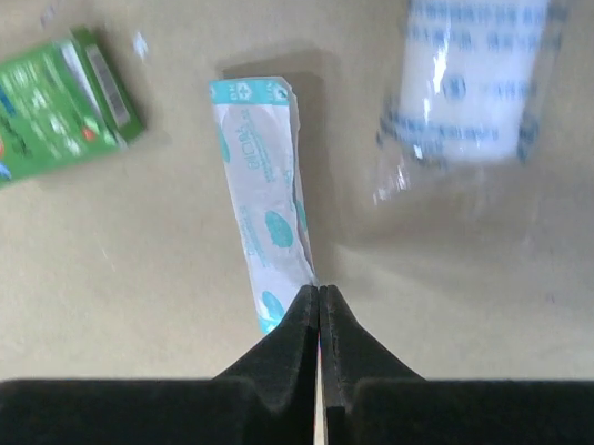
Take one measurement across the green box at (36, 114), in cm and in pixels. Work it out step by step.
Physical size ≈ 3.3 cm
Opposite edges: (13, 58), (59, 166)
Size in pixels = sqrt((59 - 13)^2 + (166 - 58)^2) = 117 px
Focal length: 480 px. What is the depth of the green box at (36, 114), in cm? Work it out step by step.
Distance from the camera = focal length * physical size / size in pixels = 480 * 3.3 / 117 = 13.5 cm
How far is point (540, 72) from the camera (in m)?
0.12
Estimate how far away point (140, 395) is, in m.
0.03
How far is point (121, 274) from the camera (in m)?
0.20
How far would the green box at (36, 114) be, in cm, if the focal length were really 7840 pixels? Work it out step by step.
Distance from the camera = focal length * physical size / size in pixels = 7840 * 3.3 / 117 = 221.1 cm
